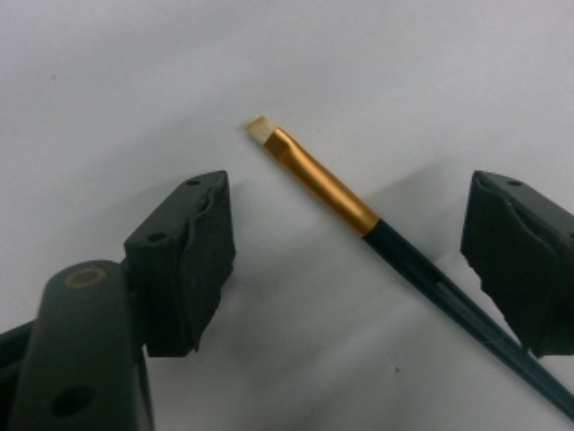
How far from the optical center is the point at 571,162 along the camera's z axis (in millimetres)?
112

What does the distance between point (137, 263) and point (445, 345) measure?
90 millimetres

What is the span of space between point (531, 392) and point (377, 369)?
0.051 metres

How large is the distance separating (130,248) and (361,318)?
0.224 ft

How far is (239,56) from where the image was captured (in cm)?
10.9

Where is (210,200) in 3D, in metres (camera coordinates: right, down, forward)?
(-0.016, -0.003, 0.087)

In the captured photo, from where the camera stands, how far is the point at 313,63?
109mm

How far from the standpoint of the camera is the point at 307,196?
11.0 centimetres

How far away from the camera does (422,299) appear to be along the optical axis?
0.367ft

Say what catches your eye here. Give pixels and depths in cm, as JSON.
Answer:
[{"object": "thin paintbrush", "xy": [323, 184], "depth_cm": 10.6}]

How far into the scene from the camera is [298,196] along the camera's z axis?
110 mm

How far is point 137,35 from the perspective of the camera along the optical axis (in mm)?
108

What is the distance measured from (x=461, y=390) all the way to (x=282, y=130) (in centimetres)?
9.4

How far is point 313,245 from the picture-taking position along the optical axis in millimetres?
110

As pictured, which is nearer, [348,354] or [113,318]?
[113,318]

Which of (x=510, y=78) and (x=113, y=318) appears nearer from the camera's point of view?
(x=113, y=318)

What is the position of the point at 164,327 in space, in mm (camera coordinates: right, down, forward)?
(-22, 21, 74)

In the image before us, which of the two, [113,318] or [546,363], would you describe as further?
[546,363]
